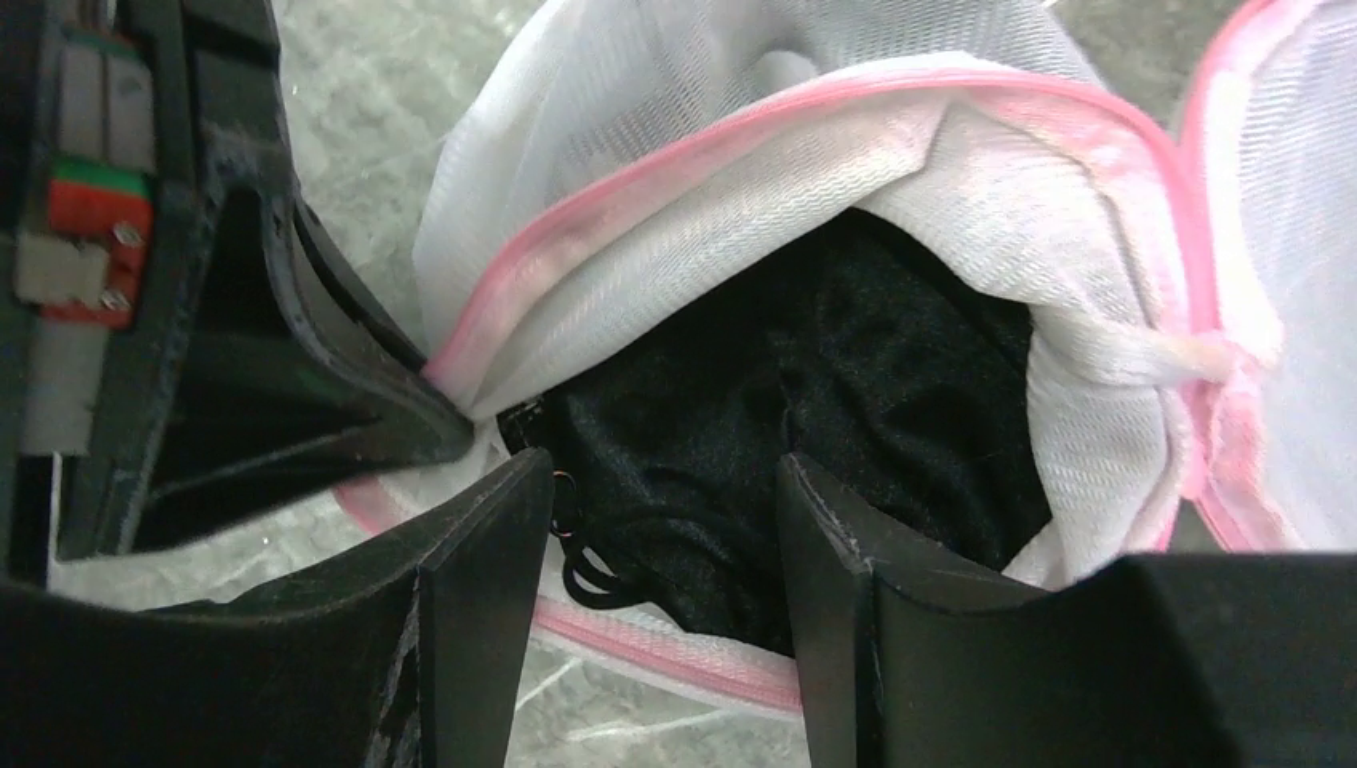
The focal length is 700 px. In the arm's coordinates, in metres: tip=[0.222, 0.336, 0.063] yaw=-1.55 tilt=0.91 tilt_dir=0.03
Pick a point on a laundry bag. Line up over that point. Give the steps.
Laundry bag: at (812, 224)
Where the gripper would land: (670, 458)
Error right in the image ~ 0.030 m
Error up in the image ~ 0.050 m
Image right, in the arm's axes = (cos(yaw), sin(yaw)) = (cos(-1.55), sin(-1.55)) = (0.021, -1.000)
Image up, in the arm's axes = (-sin(yaw), cos(yaw)) = (1.000, 0.021)
Move = error right * image right + error up * image up = 0.030 * (0.021, -1.000) + 0.050 * (1.000, 0.021) = (0.051, -0.029) m
Goal = tip + move = (0.222, 0.336) + (0.051, -0.029) = (0.273, 0.307) m
Distance to move = sqrt(0.051**2 + (-0.029)**2) = 0.059 m
Already lined up (within 0.02 m)? 0.059 >= 0.02, so no
